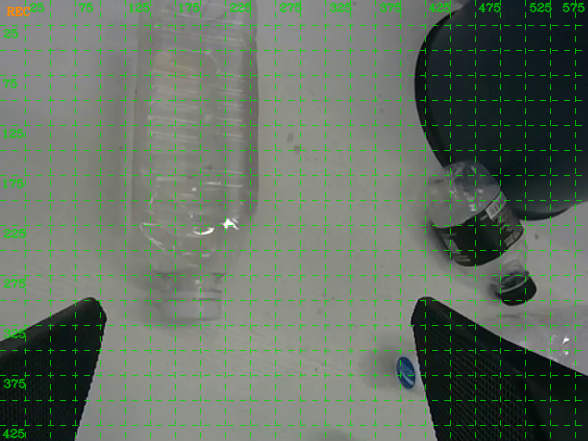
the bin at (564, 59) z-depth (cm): 36.5
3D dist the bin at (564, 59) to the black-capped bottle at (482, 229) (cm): 13.6
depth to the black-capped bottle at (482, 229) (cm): 42.2
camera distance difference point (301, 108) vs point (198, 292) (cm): 8.1
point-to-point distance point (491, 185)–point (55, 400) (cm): 38.8
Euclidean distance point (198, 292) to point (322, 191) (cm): 13.8
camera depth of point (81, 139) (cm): 37.7
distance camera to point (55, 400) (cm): 11.7
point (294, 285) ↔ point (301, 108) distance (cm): 15.3
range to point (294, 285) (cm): 41.0
